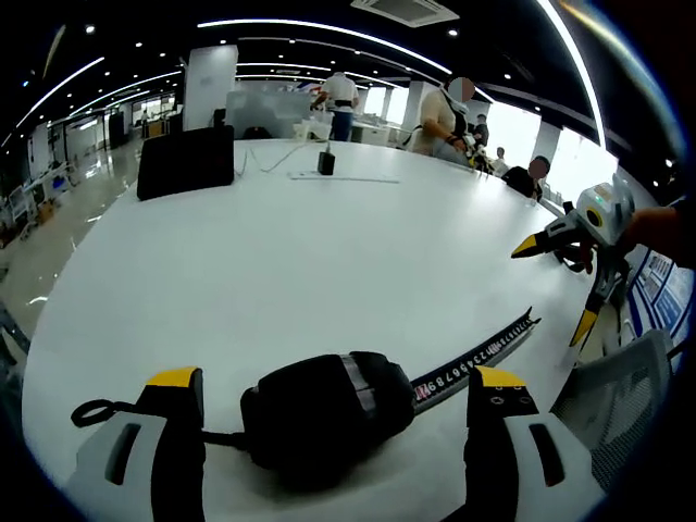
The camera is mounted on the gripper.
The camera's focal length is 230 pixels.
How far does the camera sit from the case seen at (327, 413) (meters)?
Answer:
The case seen at (327, 413) sits about 0.070 m away.
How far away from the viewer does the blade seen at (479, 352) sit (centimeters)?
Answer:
It's about 18.6 cm away.
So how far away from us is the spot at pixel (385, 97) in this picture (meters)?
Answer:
It's 5.237 m away.
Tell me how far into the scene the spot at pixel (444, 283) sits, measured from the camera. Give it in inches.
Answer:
11.1 in, roughly.
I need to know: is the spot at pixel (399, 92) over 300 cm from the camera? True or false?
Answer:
True
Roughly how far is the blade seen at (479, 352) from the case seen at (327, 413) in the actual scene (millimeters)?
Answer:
That's roughly 184 mm.
